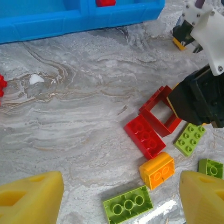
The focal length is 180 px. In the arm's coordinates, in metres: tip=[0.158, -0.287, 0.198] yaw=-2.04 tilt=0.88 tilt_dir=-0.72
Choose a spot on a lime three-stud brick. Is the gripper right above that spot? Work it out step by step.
Lime three-stud brick: pixel (128, 205)
Where the gripper would land: (84, 185)
Offset right in the image ≈ 0.057 m
Offset up in the image ≈ -0.025 m
Image right, in the arm's axes = (cos(yaw), sin(yaw)) = (cos(-2.04), sin(-2.04)) = (-0.452, -0.892)
Image up, in the arm's axes = (-sin(yaw), cos(yaw)) = (0.892, -0.452)
Move = offset right * image right + offset up * image up = 0.057 * (-0.452, -0.892) + (-0.025) * (0.892, -0.452) = (-0.048, -0.040) m
Target = tip + move = (0.158, -0.287) + (-0.048, -0.040) = (0.110, -0.327) m
Length of the move = sqrt((-0.048)^2 + (-0.040)^2) = 0.062 m
Lined up (within 0.02 m)? 0.062 >= 0.02, so no
